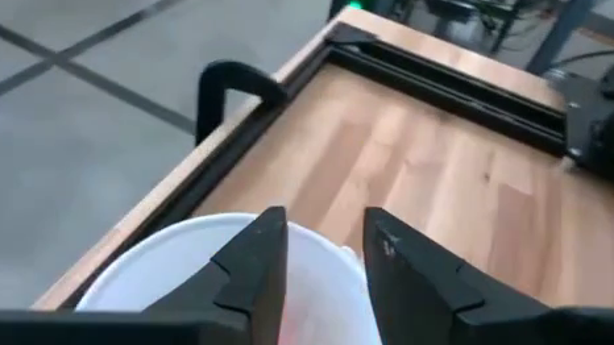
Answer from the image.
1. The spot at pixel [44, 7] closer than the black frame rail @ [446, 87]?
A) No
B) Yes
A) No
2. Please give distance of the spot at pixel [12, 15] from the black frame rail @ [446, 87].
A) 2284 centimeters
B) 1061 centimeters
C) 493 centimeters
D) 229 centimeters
D) 229 centimeters
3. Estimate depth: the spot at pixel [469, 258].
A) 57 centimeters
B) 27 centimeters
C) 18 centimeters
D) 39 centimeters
D) 39 centimeters
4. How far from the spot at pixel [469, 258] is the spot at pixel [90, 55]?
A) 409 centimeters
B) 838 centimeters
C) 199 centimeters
C) 199 centimeters
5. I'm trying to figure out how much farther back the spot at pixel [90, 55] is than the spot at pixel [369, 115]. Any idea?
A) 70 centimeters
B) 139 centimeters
B) 139 centimeters
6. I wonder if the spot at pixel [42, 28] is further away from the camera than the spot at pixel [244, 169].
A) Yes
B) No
A) Yes
